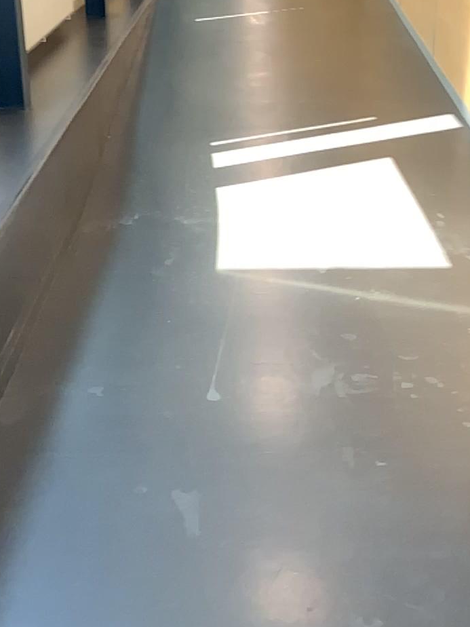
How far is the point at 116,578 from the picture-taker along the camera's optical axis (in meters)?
2.47

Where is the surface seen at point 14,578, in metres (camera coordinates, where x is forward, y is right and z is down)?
(2.47, -0.50, 0.60)

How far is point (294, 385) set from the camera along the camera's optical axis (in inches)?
132

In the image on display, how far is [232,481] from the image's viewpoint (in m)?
2.84

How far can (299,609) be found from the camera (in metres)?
2.37

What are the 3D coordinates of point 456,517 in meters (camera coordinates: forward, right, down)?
(2.69, 0.54, 0.50)

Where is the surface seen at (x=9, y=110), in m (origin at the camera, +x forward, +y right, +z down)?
(4.78, -1.01, -0.91)

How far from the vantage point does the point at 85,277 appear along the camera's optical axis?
4.17m

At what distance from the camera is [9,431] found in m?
3.10

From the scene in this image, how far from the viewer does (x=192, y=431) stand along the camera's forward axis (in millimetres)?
3096

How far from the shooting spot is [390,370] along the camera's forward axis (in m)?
3.43

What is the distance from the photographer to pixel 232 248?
445 centimetres
